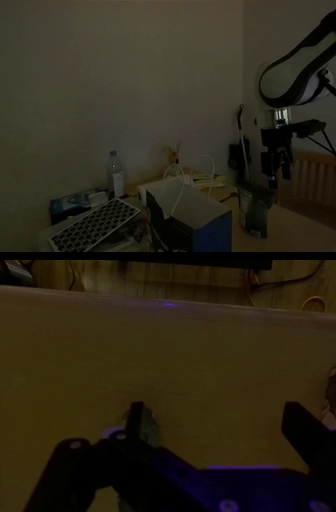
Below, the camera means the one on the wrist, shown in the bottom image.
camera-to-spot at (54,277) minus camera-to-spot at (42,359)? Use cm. roughly 70.4 cm
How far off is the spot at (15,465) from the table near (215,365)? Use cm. roughly 36.9 cm
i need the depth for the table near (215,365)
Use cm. roughly 40.5 cm
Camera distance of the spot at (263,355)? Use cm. roughly 40.4 cm
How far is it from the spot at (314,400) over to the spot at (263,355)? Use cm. roughly 11.7 cm
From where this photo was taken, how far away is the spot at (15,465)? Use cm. roughly 42.8 cm
